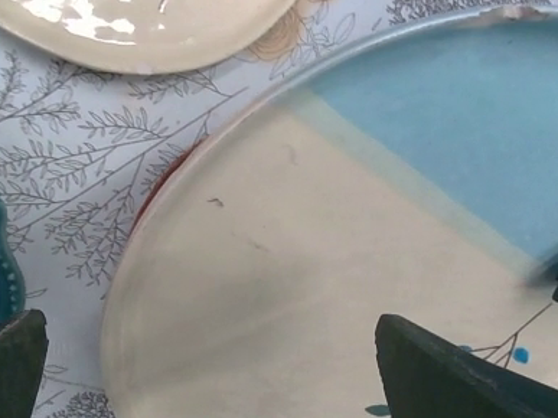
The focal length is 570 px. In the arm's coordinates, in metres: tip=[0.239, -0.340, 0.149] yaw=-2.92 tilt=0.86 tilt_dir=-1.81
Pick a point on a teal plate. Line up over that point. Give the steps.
Teal plate: pixel (6, 278)
Where the gripper would land: (177, 311)
Gap right in the image ~ -0.038 m
Gap up in the image ~ 0.000 m
Image right, in the arm's axes = (cos(yaw), sin(yaw)) = (cos(-2.92), sin(-2.92)) = (-0.976, -0.220)
Image up, in the arm's axes = (-sin(yaw), cos(yaw)) = (0.220, -0.976)
Move = gap right * image right + gap up * image up = -0.038 * (-0.976, -0.220) + 0.000 * (0.220, -0.976) = (0.037, 0.008) m
New position = tip + move = (0.239, -0.340) + (0.037, 0.008) = (0.276, -0.332) m
Distance to move = sqrt(0.037**2 + 0.008**2) = 0.038 m
Lined up before the move (within 0.02 m)? 0.038 >= 0.02, so no
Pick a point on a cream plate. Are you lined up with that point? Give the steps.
Cream plate: pixel (84, 0)
Where the gripper would land: (177, 311)
Gap right in the image ~ -0.001 m
Gap up in the image ~ 0.115 m
Image right, in the arm's axes = (cos(yaw), sin(yaw)) = (cos(-2.92), sin(-2.92)) = (-0.976, -0.220)
Image up, in the arm's axes = (-sin(yaw), cos(yaw)) = (0.220, -0.976)
Move = gap right * image right + gap up * image up = -0.001 * (-0.976, -0.220) + 0.115 * (0.220, -0.976) = (0.026, -0.112) m
New position = tip + move = (0.239, -0.340) + (0.026, -0.112) = (0.265, -0.452) m
Distance to move = sqrt(0.026**2 + (-0.112)**2) = 0.115 m
Lined up (within 0.02 m)? 0.115 >= 0.02, so no
